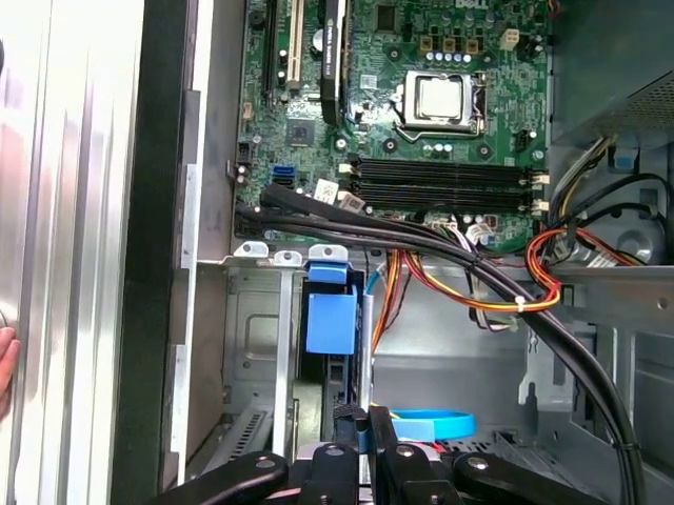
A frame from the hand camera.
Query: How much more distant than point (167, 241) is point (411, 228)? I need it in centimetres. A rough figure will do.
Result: approximately 10 cm
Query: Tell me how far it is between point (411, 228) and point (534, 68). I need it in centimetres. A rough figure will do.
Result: approximately 19 cm
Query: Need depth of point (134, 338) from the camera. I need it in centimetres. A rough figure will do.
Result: approximately 17 cm
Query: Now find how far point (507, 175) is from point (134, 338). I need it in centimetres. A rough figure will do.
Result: approximately 28 cm
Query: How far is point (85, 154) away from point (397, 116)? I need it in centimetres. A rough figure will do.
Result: approximately 26 cm
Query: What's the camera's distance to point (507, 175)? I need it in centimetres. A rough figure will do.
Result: approximately 33 cm
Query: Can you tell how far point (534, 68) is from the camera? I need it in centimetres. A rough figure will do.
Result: approximately 34 cm
